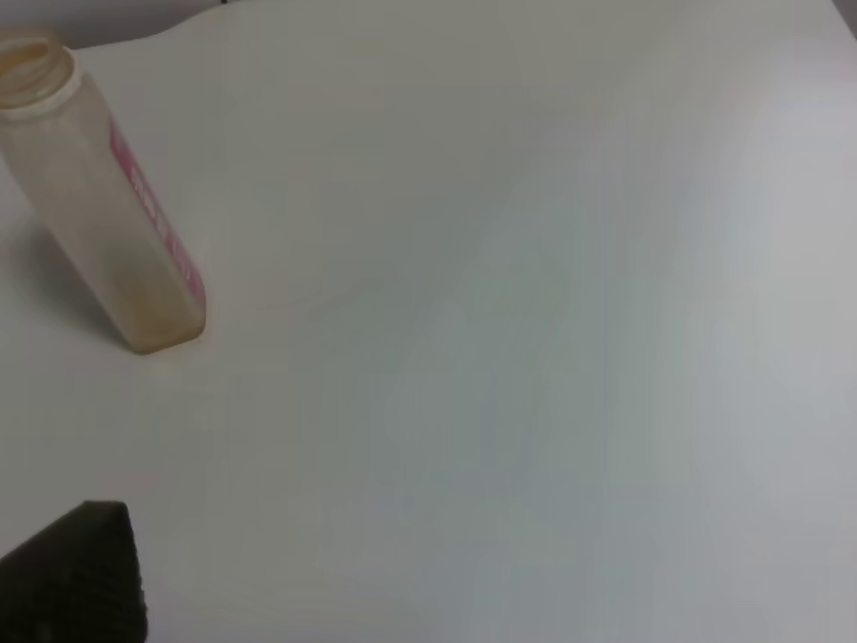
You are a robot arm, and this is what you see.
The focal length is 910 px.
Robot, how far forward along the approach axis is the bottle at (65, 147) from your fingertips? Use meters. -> 0.246m
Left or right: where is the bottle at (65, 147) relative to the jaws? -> left
